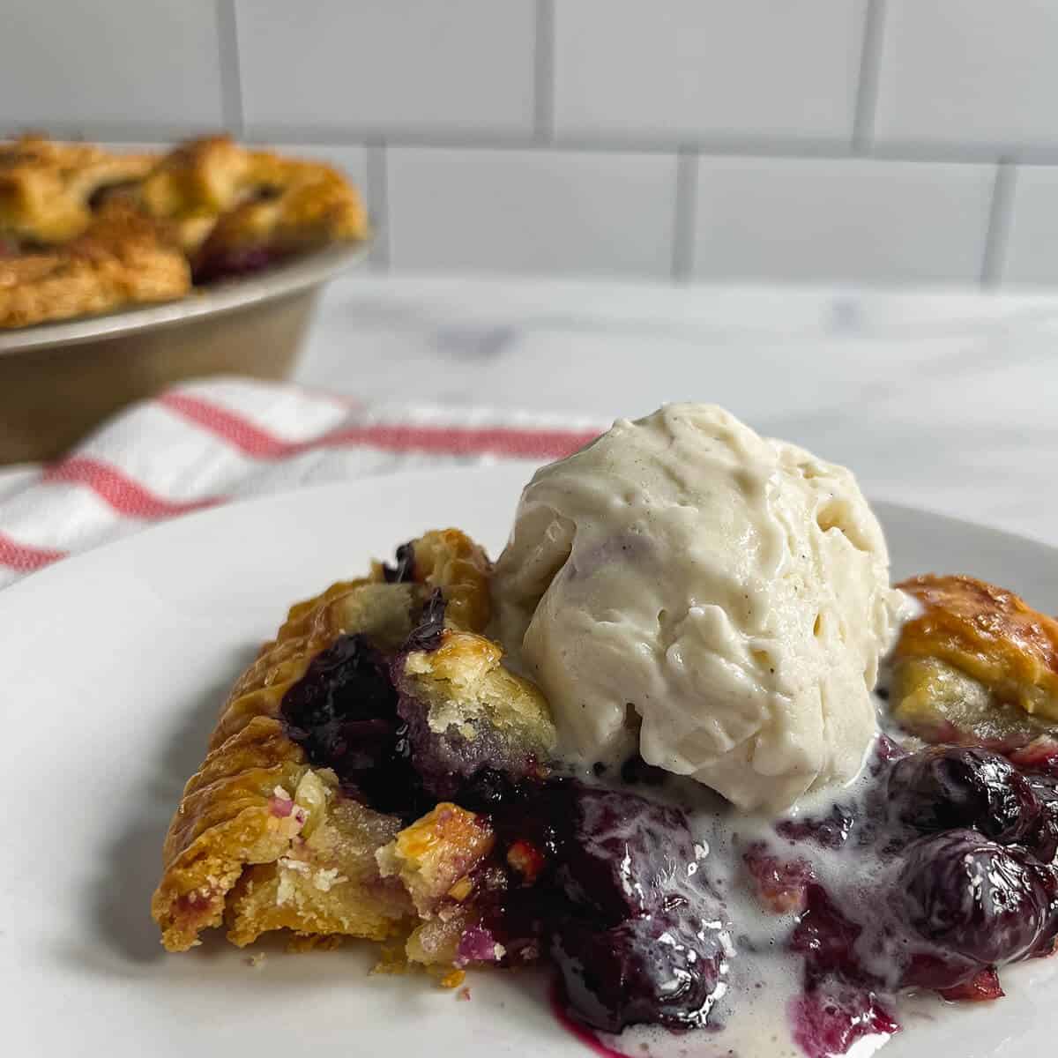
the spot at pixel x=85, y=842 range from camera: 29.0 cm
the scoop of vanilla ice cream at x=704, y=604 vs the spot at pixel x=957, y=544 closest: the scoop of vanilla ice cream at x=704, y=604
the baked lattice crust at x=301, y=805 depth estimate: 28.2 cm
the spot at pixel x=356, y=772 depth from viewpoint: 29.1 cm
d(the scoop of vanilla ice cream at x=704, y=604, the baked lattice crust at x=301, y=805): 6.6 cm
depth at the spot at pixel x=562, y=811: 28.3 cm
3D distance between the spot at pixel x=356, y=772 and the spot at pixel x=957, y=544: 13.6 cm
